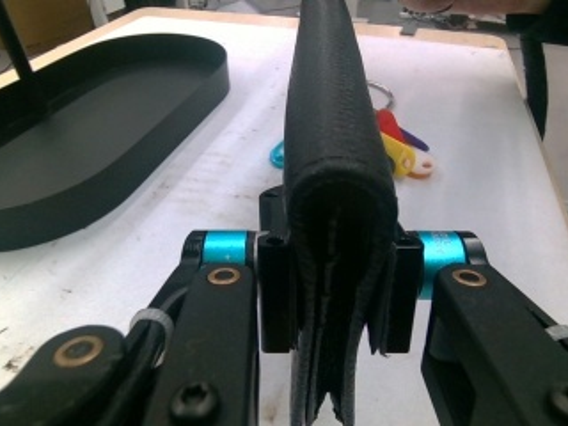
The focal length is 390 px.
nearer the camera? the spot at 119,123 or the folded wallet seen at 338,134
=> the folded wallet seen at 338,134
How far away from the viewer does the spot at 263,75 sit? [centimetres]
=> 40.5 cm
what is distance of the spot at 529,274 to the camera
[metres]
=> 0.206 m
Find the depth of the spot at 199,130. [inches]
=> 12.7 in
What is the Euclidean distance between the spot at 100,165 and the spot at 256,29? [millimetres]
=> 327 mm
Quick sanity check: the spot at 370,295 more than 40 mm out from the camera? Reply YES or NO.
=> YES
